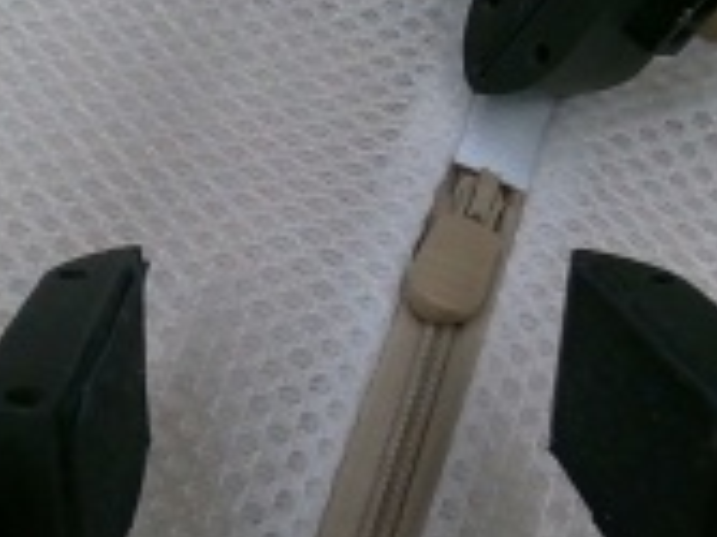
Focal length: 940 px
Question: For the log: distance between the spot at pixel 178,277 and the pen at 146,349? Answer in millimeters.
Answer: I don't see a pen.

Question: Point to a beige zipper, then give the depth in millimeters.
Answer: 392,496, 121 mm

